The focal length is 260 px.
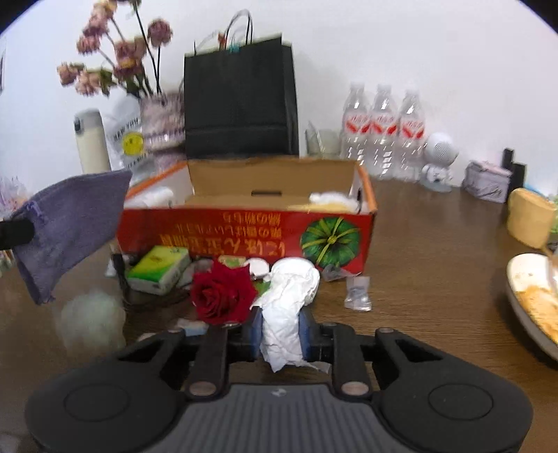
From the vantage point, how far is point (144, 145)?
0.573 m

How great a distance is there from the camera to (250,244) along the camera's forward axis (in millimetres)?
270

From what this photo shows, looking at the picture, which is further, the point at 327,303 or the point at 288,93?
the point at 288,93

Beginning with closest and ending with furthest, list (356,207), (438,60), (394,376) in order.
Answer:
(394,376) → (356,207) → (438,60)

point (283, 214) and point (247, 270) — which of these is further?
point (283, 214)

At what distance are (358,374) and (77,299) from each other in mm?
321

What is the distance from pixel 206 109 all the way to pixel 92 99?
581mm

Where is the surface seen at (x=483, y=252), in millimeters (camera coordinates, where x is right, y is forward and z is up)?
(288, 284, 0)

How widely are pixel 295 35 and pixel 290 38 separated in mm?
14

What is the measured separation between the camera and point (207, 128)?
528mm

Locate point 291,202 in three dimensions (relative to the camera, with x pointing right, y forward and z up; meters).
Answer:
(0.019, 0.436, 0.083)

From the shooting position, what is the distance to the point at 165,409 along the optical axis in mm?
45

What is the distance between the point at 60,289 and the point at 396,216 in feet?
1.686

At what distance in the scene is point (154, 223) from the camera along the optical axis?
0.282 metres

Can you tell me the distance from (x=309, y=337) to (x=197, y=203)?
42.2 centimetres

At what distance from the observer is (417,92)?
0.441 m

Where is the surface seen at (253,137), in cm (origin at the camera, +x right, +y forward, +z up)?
(-5.7, 51.4, 24.4)

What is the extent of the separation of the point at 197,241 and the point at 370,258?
0.200m

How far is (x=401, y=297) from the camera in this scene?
9.02 inches

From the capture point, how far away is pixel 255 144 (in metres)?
0.520

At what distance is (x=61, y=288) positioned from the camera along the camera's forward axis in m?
0.259

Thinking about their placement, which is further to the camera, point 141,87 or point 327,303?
point 141,87

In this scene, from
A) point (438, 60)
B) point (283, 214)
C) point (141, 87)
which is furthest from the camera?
point (141, 87)
